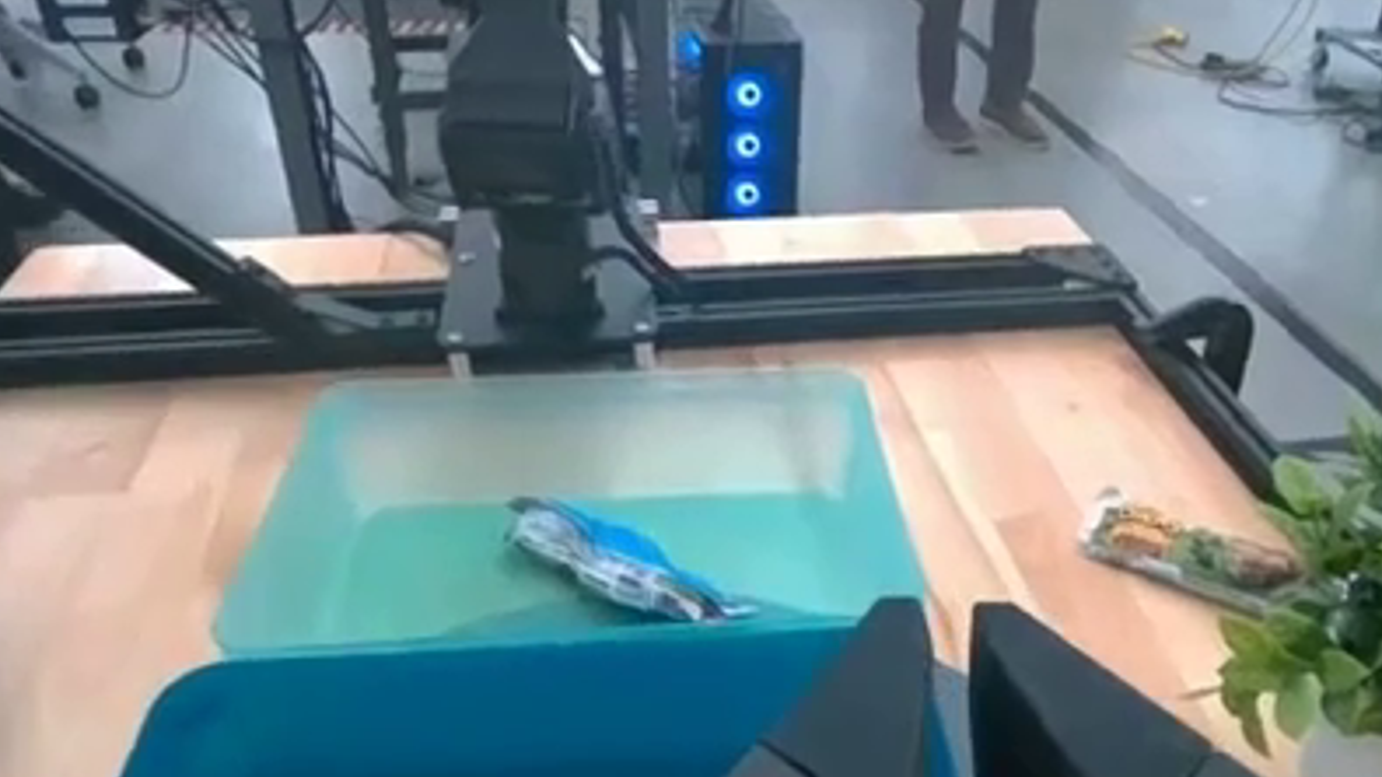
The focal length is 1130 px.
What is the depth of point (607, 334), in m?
0.662
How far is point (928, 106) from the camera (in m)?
3.815
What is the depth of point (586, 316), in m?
0.670
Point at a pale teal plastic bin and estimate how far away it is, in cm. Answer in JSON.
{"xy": [725, 463], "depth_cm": 58.1}
